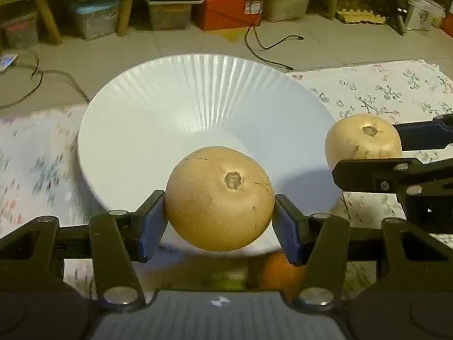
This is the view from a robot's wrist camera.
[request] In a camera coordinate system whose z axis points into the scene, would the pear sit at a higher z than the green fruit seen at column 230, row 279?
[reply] no
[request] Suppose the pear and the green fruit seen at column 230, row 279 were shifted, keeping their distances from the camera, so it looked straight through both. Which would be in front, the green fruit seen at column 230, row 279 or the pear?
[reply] the pear
